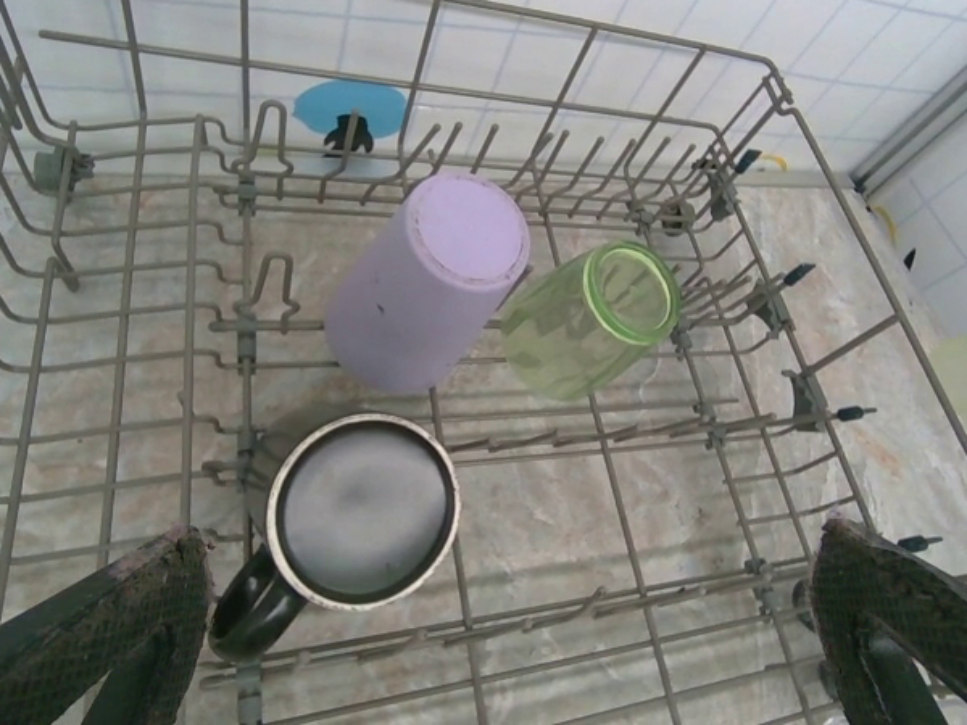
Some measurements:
Forward distance along the tool axis, fingertips to the lavender cup? [inches] No need to be exact. Return JSON.

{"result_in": 7}

Before grasping the green tumbler, does the gripper need to go left? Return JSON.

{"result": false}

Please say distance from gripper finger tip until the black mug. [inches] No need to be exact. Return JSON.

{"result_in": 7}

